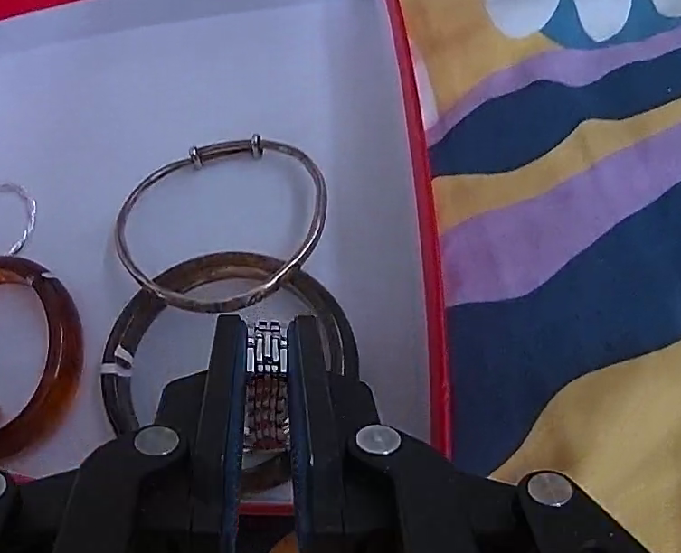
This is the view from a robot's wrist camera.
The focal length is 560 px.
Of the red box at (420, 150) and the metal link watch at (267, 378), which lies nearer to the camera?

The metal link watch.

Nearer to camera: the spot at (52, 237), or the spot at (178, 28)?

The spot at (52, 237).

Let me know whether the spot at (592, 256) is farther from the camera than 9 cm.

Yep.

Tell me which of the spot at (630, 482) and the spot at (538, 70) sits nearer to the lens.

The spot at (630, 482).

